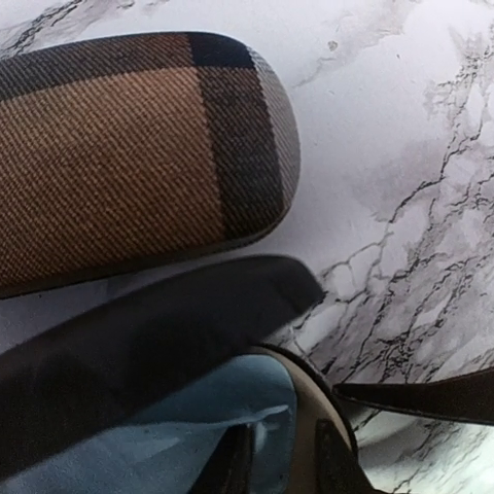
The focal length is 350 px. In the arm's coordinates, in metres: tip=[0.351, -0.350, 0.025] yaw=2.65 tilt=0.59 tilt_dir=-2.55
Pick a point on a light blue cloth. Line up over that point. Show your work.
Light blue cloth: at (160, 452)
Spot straight below the gripper: (279, 430)
Offset right in the picture ~ -0.037 m
Offset up in the picture ~ -0.009 m
Picture right, in the arm's axes = (cos(yaw), sin(yaw)) = (cos(2.65), sin(2.65)) = (-0.882, 0.472)
Picture up, in the arm's axes = (-sin(yaw), cos(yaw)) = (-0.472, -0.882)
Move = offset right * picture right + offset up * picture up = -0.037 * (-0.882, 0.472) + (-0.009) * (-0.472, -0.882) = (0.037, -0.010) m
New position = tip + move = (0.351, -0.350) + (0.037, -0.010) = (0.388, -0.360) m
Length of the move = sqrt(0.037**2 + (-0.010)**2) = 0.038 m
Lined up to begin with (within 0.02 m)? 0.038 >= 0.02, so no
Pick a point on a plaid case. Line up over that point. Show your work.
Plaid case: at (106, 156)
Spot straight below the gripper: (279, 430)
Offset right in the picture ~ -0.044 m
Offset up in the picture ~ 0.070 m
Picture right, in the arm's axes = (cos(yaw), sin(yaw)) = (cos(2.65), sin(2.65)) = (-0.882, 0.472)
Picture up, in the arm's axes = (-sin(yaw), cos(yaw)) = (-0.472, -0.882)
Move = offset right * picture right + offset up * picture up = -0.044 * (-0.882, 0.472) + 0.070 * (-0.472, -0.882) = (0.006, -0.083) m
New position = tip + move = (0.351, -0.350) + (0.006, -0.083) = (0.357, -0.433) m
Length of the move = sqrt(0.006**2 + (-0.083)**2) = 0.083 m
Lined up to begin with (within 0.02 m)? 0.083 >= 0.02, so no
